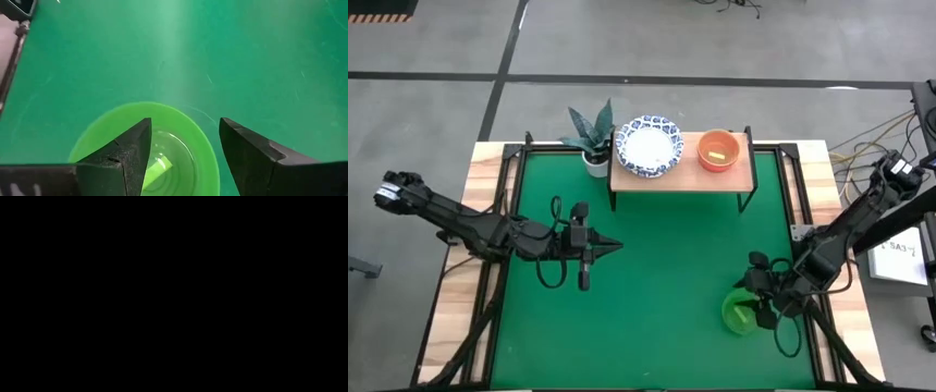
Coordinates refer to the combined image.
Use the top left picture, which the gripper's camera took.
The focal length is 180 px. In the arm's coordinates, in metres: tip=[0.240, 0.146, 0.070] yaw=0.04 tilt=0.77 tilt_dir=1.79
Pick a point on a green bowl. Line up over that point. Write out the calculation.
Green bowl: at (179, 158)
Spot straight below the gripper: (198, 147)
Gap right in the image ≈ -0.020 m
Gap up in the image ≈ -0.011 m
Image right, in the arm's axes = (cos(yaw), sin(yaw)) = (cos(0.04), sin(0.04)) = (0.999, 0.040)
Image up, in the arm's axes = (-sin(yaw), cos(yaw)) = (-0.040, 0.999)
Move = gap right · image right + gap up · image up = -0.020 · (0.999, 0.040) + (-0.011) · (-0.040, 0.999) = (-0.020, -0.012) m
New position = tip + move = (0.240, 0.146) + (-0.020, -0.012) = (0.220, 0.134) m
Length of the move = √((-0.020)² + (-0.012)²) = 0.023 m
Lined up already (within 0.02 m)? 0.023 ≥ 0.02, so no
